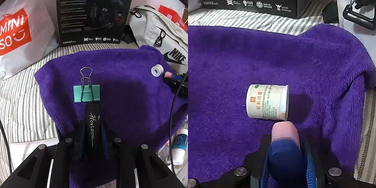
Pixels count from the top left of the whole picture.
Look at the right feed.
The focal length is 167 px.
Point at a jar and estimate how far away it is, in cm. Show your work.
Pixel: (267, 101)
Edges: (245, 101), (288, 103)
Size in the image = √((288 − 245)² + (103 − 101)²) = 43 px
Physical size ≈ 3.3 cm
Depth = focal length × physical size / size in the image = 167 × 3.3 / 43 = 12.8 cm
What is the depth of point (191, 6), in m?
0.275
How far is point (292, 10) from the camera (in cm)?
23.6
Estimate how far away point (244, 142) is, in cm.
13.4
